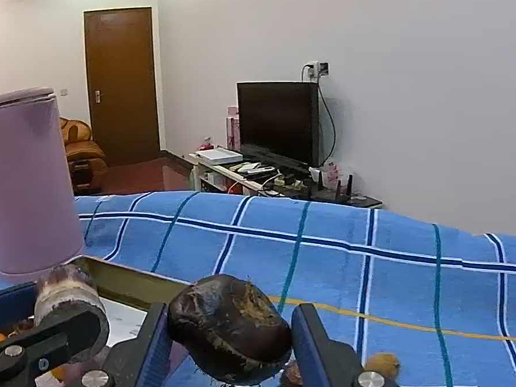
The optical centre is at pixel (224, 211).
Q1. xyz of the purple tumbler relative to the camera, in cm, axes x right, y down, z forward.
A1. -23.5, -4.1, 34.9

